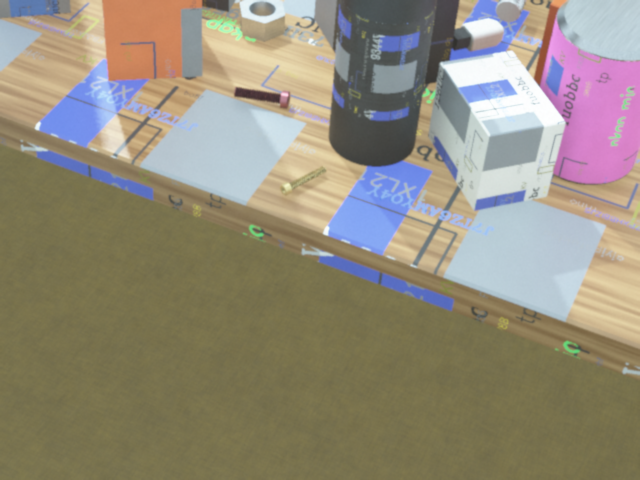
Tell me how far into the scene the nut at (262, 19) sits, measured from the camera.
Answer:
The nut at (262, 19) sits about 93 cm away.
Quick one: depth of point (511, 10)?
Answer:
95 cm, roughly.
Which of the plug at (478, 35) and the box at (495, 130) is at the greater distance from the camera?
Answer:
That's the plug.
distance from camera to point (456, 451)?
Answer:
Roughly 168 cm from the viewpoint.
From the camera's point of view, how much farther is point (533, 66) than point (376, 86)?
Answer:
It's 14 cm farther away.
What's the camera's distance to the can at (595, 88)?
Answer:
Estimated at 78 cm.
